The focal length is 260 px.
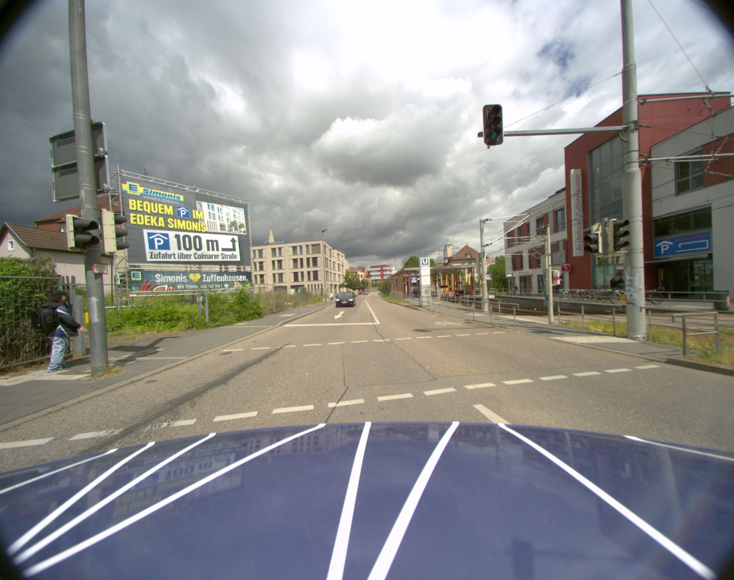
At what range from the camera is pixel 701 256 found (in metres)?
18.0

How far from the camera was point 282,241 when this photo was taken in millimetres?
67946

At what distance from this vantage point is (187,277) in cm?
1414

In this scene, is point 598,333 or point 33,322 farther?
point 598,333

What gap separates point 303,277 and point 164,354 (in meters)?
60.3

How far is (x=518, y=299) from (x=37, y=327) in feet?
108

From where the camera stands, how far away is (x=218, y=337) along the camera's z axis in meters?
9.83

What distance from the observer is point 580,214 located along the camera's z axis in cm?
2617

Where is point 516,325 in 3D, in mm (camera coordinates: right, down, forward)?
(6553, 1545, 11332)

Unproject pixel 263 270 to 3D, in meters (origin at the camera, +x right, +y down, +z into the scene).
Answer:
(-27.42, -5.17, 68.64)

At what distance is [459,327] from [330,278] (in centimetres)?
6145

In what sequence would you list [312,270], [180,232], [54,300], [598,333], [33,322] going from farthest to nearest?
[312,270], [180,232], [598,333], [54,300], [33,322]

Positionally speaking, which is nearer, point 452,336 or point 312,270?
point 452,336

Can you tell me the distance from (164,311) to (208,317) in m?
1.71

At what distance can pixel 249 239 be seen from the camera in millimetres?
16975

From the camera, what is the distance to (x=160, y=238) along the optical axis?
43.4 ft

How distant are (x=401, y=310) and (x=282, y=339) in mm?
12298

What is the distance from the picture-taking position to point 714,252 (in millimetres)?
17202

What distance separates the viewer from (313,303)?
3087 centimetres

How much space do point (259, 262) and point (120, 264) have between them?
41883 mm

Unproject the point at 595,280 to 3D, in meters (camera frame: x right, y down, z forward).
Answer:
(22.64, -0.95, 25.58)

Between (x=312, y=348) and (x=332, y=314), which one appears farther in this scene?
(x=332, y=314)

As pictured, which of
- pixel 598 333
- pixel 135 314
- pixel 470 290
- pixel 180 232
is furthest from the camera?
pixel 470 290
